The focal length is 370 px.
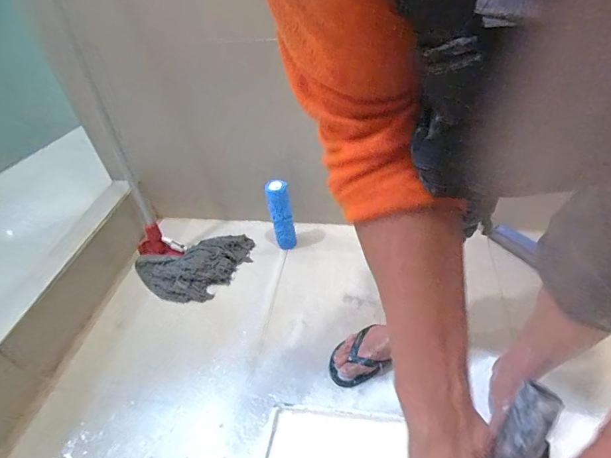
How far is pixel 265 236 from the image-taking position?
1.196 meters

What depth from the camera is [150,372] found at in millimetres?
901

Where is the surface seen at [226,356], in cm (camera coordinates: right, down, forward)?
(-19.0, 31.0, 91.4)

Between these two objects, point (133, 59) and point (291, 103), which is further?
point (291, 103)

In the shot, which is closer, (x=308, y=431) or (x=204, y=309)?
(x=308, y=431)

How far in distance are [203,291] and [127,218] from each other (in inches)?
13.34

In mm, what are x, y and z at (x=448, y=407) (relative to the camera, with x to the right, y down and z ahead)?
(103, 128, 267)

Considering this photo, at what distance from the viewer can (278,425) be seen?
0.735 meters

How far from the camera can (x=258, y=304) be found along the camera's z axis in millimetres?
1019

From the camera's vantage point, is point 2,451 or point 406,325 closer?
point 406,325

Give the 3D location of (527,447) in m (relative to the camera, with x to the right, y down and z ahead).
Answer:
(0.161, 0.159, 0.267)

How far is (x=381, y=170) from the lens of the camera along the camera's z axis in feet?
0.878

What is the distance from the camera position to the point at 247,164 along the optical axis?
1.224 m

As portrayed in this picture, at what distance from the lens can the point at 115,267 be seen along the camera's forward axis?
3.853 ft

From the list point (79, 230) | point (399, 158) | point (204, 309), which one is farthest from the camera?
point (79, 230)

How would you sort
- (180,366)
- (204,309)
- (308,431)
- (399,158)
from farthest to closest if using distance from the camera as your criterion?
1. (204,309)
2. (180,366)
3. (308,431)
4. (399,158)

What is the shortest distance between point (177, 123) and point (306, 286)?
593 mm

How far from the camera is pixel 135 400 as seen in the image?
852mm

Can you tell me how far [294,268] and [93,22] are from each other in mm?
743

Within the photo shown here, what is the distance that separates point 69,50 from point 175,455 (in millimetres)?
816

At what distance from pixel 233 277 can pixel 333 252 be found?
0.302 metres

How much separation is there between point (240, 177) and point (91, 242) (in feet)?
1.540

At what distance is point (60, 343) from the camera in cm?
95.4
